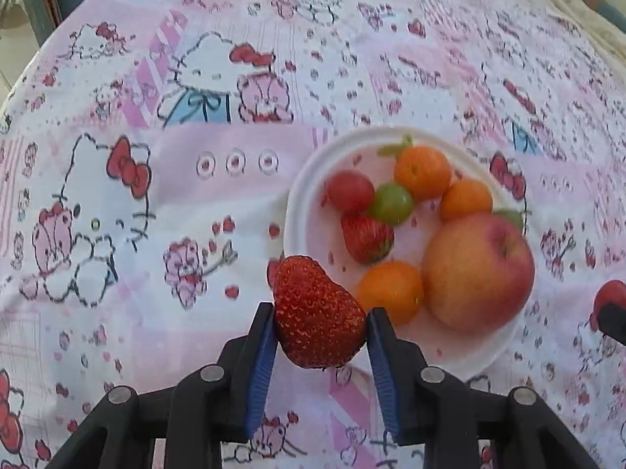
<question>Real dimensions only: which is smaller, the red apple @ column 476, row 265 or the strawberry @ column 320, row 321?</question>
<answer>strawberry</answer>
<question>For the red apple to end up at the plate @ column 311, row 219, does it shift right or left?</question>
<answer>left</answer>
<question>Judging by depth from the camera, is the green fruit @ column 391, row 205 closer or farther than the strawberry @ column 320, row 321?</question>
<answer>farther</answer>
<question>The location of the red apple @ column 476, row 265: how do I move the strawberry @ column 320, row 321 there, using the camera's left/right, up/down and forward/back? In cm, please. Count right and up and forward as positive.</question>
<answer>[8.9, 1.2, 6.0]</answer>
